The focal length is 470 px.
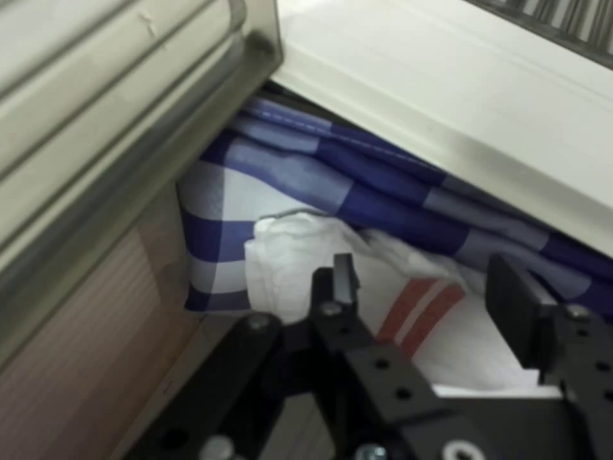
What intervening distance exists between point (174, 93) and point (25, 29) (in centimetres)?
4.3

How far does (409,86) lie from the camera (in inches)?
5.92

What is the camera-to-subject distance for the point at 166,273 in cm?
27.8

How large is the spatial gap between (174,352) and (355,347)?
0.29 metres

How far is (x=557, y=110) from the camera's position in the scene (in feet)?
0.50

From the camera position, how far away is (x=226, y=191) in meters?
0.19

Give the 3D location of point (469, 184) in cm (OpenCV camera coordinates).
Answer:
(5.6, -1.6, 15.8)

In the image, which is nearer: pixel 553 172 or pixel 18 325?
pixel 18 325

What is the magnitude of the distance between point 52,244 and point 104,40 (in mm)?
50

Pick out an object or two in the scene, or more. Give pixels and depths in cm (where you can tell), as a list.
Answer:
- towel (377, 275)
- blue-and-white checked cloth (396, 211): 16.8 cm

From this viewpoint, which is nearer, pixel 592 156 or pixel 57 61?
pixel 57 61

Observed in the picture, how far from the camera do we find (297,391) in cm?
11.8

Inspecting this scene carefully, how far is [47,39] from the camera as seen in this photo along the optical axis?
9.9 centimetres

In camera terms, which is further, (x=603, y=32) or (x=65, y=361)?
(x=65, y=361)

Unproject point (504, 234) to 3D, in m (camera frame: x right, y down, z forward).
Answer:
(0.069, 0.002, 0.160)

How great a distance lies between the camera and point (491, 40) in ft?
0.54

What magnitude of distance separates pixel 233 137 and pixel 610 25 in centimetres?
15.5

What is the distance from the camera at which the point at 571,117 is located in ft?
0.49
